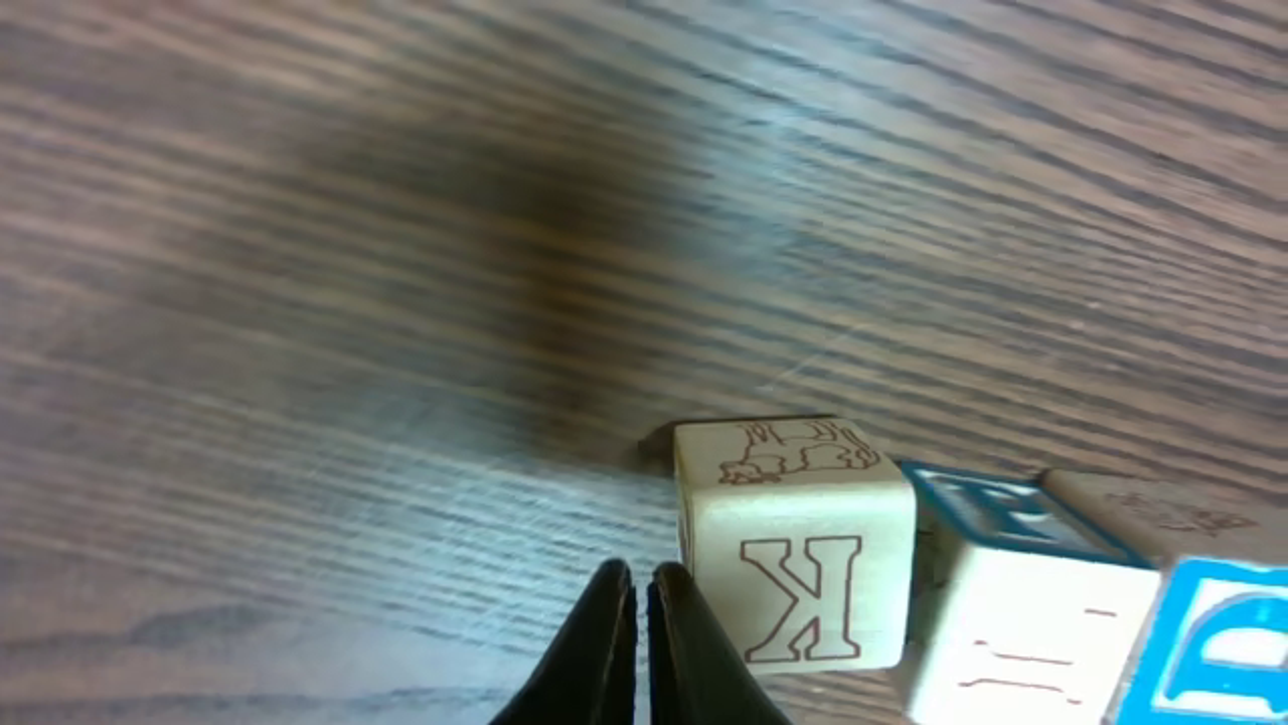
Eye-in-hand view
**Question:** Not the length, the width: how wide is the cream block near 793,564? Answer in a sentence.
**Answer:** The real width of the cream block near 793,564 is roughly 0.03 meters.

**Question:** Calculate the distance from the blue-topped block near 1001,510 to the cream block near 793,564. Answer in a sentence.
**Answer:** The distance of the blue-topped block near 1001,510 from the cream block near 793,564 is about 0.04 meters.

**Question:** Work out how far the cream block near 793,564 is from the camera's viewpoint. Answer in a sentence.
**Answer:** From the lens, the cream block near 793,564 is about 0.09 meters away.

**Question:** How far away does the blue-topped block near 1001,510 sit from the point where this was shot? Answer in a sentence.
**Answer:** By my estimate, the blue-topped block near 1001,510 is 0.10 meters from the camera.

